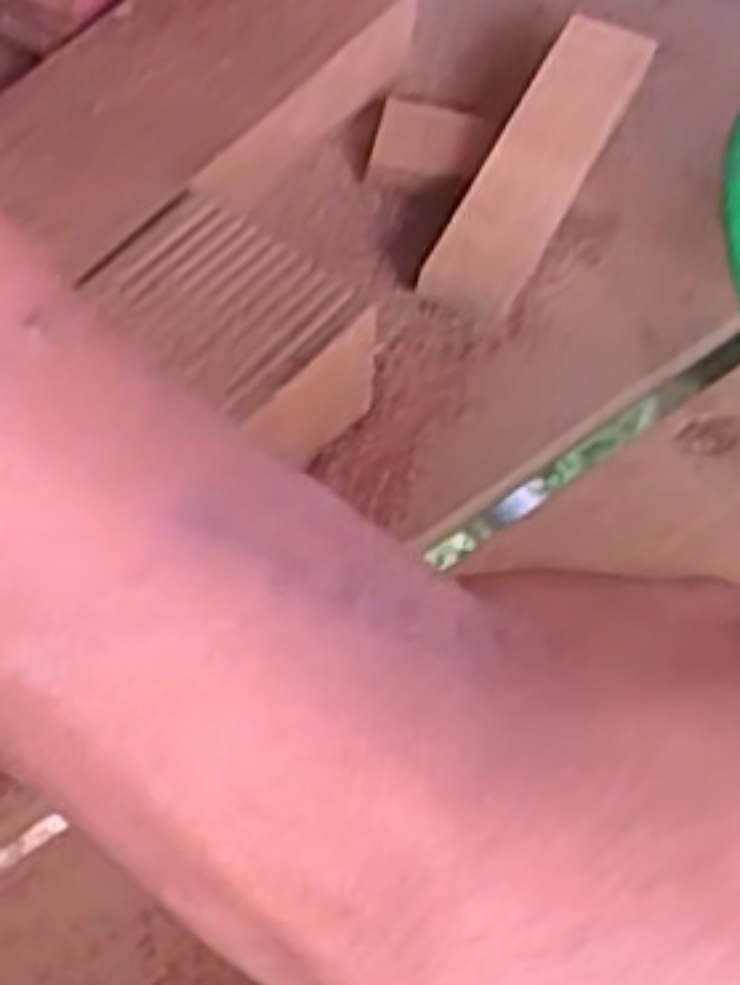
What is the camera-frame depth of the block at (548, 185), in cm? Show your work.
Edge pixels: (618, 26), (454, 310)
Physical size across the view: about 10.1 cm
Size in pixels = sqrt((618 - 454)^2 + (310 - 26)^2) = 328 px
Focal length: about 1670 px
Depth = focal length * physical size / size in pixels = 1670 * 10.1 / 328 = 51.4 cm
